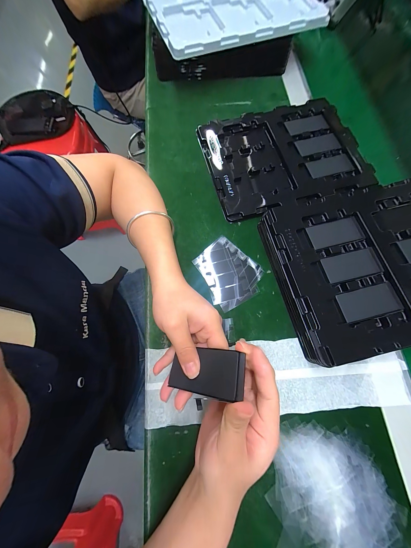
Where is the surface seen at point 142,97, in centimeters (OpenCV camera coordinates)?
(-27.9, -77.4, 81.8)

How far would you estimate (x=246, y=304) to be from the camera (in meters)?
0.28

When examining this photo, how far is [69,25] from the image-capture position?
577mm

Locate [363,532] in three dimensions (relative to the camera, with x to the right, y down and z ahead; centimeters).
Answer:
(17.0, 27.9, 20.1)

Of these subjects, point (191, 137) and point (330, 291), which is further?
point (191, 137)

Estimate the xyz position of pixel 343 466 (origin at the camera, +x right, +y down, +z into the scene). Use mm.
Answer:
(160, 223, 216)

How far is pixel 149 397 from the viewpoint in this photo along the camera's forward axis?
0.24 m

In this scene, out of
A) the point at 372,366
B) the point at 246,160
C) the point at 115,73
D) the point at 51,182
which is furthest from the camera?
the point at 115,73

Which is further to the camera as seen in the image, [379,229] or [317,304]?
[379,229]

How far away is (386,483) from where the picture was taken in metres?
0.21

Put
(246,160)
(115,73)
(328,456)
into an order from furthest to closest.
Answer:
(115,73) > (246,160) > (328,456)

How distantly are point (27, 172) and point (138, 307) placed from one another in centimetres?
34.6

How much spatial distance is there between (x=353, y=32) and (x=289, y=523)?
97.5 centimetres

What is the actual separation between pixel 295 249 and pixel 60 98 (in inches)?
42.42

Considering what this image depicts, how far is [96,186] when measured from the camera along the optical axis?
0.25 m

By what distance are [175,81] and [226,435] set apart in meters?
0.64

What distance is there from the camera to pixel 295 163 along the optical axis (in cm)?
33.3

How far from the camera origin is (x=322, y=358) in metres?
0.22

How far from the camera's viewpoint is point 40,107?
69.4 centimetres

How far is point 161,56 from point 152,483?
0.76 meters

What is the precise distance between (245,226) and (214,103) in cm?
29.6

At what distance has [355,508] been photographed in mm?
206

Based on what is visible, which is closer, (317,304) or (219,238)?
(317,304)
